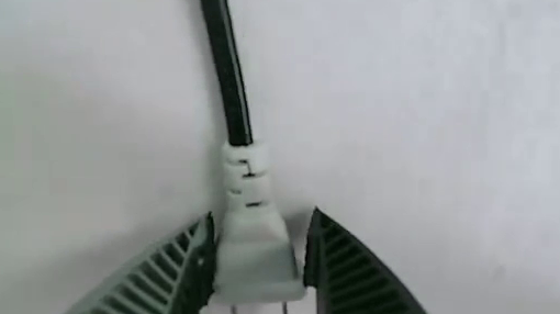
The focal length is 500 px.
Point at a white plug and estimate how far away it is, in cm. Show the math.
Position in the image: (256, 260)
Endpoints: (251, 145), (260, 302)
Apparent size = sqrt((260 - 251)**2 + (302 - 145)**2) = 157 px
True size ~ 3.8 cm
Distance = focal length * true size / apparent size = 500 * 3.8 / 157 = 12.1 cm
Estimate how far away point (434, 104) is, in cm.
12.6
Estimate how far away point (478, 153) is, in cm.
13.4
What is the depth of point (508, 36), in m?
0.119
